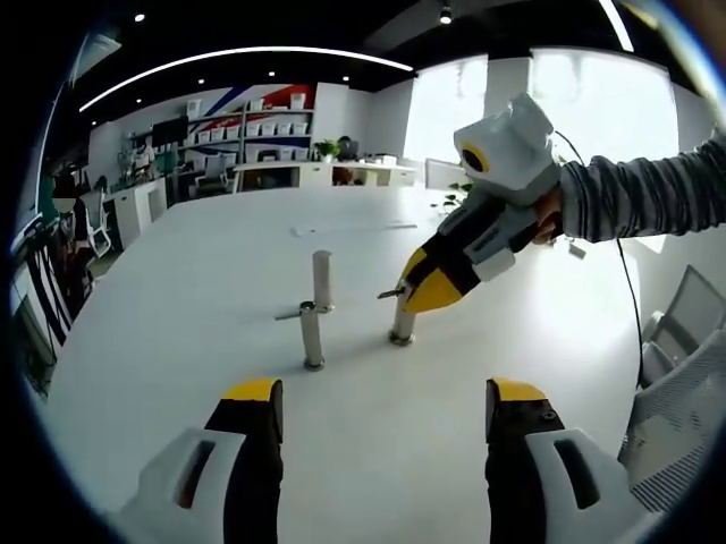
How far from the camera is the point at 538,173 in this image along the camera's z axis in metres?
0.132

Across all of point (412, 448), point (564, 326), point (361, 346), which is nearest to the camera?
point (412, 448)

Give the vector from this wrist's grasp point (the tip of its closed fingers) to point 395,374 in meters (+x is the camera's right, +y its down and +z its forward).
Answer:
(0.011, 0.026, 0.080)

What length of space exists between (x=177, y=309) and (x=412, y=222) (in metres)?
0.546

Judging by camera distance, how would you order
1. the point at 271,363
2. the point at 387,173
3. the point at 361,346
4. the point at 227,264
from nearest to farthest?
1. the point at 271,363
2. the point at 361,346
3. the point at 227,264
4. the point at 387,173

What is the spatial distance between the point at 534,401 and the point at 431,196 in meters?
1.063

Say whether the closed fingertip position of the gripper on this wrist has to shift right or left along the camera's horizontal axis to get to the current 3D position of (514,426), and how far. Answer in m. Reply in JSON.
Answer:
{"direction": "right", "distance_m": 0.044}

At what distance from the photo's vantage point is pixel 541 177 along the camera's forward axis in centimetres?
13.5

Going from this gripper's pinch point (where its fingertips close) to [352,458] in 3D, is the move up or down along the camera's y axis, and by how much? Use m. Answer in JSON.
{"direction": "down", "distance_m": 0.061}

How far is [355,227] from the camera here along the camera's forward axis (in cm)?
52.6

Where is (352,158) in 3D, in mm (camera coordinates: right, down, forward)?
(-408, -1857, 3425)

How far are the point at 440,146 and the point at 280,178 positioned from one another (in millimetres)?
2891

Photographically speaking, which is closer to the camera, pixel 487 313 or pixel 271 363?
pixel 271 363

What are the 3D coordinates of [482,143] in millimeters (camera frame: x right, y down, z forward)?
(73, -94, 139)

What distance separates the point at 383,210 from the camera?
68.9 centimetres

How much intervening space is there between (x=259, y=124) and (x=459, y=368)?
16.890ft

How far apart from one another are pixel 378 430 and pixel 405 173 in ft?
11.377

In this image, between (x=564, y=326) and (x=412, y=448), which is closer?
(x=412, y=448)

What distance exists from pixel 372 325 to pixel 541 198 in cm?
20.1

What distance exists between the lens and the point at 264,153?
12.812ft

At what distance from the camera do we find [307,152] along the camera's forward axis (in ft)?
14.040

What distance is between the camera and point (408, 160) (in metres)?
3.990

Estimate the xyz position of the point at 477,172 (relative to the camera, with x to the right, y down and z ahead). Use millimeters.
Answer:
(80, -84, 170)

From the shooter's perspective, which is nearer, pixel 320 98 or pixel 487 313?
pixel 487 313

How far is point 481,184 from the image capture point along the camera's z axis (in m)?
0.190

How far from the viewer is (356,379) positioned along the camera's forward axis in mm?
187

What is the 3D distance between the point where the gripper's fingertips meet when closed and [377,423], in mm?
61
